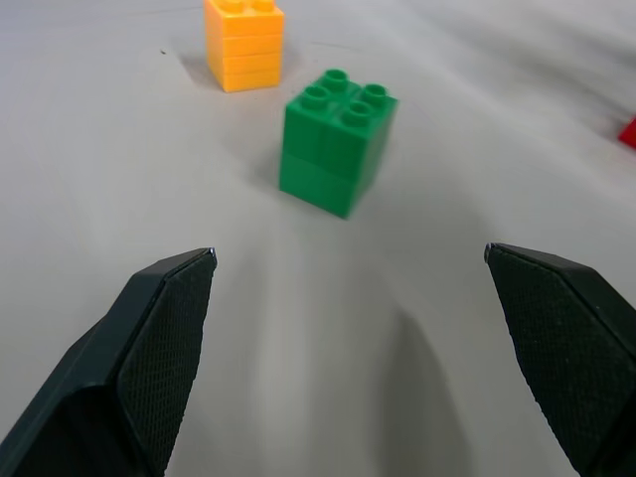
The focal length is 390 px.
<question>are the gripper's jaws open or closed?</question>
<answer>they're open</answer>
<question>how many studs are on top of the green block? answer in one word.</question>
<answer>four</answer>
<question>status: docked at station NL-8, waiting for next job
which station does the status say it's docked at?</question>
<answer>station NL-8</answer>
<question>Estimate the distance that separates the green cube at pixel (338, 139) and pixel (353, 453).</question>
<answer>9.5 centimetres</answer>
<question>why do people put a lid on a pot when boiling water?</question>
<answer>it keeps the heat in so the water boils faster.</answer>
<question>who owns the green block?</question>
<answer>can't tell from the photo</answer>
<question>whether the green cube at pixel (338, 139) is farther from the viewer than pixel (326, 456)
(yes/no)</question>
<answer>yes</answer>
